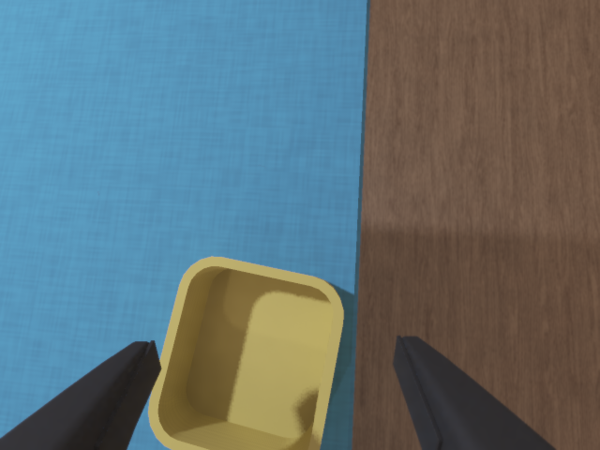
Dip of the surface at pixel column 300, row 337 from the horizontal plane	0°
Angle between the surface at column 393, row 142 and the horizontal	0°
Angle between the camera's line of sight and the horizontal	79°
